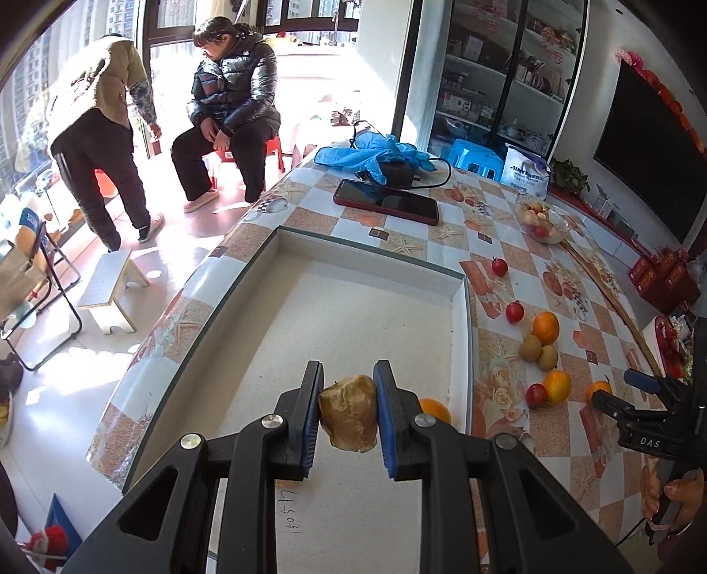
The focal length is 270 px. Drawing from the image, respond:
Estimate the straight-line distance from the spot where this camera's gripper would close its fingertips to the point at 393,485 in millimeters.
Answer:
104

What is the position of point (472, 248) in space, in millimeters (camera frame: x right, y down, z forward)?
(177, -75, 350)

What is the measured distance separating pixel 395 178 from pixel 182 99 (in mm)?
1843

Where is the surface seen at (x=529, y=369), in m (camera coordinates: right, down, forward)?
(0.193, 0.071, 0.234)

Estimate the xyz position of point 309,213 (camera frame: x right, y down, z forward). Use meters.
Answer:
(-0.051, -0.121, 0.358)

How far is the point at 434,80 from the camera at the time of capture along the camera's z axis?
107.2 centimetres

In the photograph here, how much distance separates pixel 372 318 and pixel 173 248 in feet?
3.905

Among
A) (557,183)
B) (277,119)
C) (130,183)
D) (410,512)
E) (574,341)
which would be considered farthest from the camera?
(557,183)

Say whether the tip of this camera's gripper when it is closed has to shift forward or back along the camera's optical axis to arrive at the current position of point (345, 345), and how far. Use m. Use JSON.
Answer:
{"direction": "forward", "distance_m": 0.100}

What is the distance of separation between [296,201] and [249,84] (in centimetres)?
108.6

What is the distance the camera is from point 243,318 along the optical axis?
0.235 m

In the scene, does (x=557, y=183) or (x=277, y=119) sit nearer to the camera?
(x=277, y=119)

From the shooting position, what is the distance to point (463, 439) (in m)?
0.070

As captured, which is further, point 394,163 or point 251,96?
point 251,96

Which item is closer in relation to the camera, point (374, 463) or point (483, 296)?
point (374, 463)

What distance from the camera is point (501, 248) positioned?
14.38 inches

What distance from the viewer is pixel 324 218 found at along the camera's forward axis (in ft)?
1.167

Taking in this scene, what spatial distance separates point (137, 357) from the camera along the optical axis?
19.0cm

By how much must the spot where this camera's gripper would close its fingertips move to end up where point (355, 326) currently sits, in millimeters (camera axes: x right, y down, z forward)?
(8, -12, 114)

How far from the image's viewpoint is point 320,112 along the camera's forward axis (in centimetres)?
101.3

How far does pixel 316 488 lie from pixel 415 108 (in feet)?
5.314

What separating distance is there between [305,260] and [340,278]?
0.046 m

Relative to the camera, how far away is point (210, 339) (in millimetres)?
196

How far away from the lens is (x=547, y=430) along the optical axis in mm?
189

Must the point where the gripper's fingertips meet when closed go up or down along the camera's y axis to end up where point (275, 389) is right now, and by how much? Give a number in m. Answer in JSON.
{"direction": "down", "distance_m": 0.033}

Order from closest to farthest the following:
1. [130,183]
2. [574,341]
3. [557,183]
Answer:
[574,341], [130,183], [557,183]

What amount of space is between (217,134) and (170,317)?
117.6cm
